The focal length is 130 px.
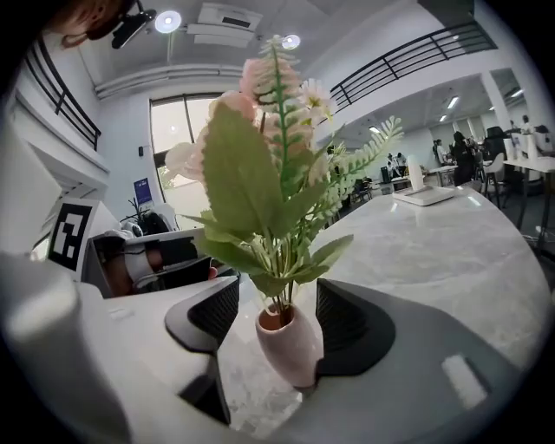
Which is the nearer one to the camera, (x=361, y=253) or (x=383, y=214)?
(x=361, y=253)

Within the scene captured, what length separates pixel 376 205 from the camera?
0.67 meters

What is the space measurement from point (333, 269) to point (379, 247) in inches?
6.15

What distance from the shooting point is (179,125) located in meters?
2.34

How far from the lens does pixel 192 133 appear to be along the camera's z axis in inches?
99.50

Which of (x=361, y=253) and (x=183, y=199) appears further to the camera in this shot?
(x=183, y=199)

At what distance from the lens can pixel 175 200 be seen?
7.789 ft

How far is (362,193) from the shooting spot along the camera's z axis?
4.70 meters

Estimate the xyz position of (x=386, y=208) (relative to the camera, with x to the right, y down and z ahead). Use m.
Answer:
(0.565, -0.050, 0.562)

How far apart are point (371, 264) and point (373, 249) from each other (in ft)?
0.24

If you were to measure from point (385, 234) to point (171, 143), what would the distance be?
148.80 inches

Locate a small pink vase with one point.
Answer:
(290, 347)

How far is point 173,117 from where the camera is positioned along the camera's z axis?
7.396 ft

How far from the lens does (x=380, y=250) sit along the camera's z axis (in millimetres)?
311

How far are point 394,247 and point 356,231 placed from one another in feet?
0.63

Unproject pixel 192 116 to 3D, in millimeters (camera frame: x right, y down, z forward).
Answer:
(-2136, -2600, 2517)

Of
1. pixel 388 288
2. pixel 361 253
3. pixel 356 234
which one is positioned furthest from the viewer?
pixel 356 234

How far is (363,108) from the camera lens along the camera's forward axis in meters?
2.55
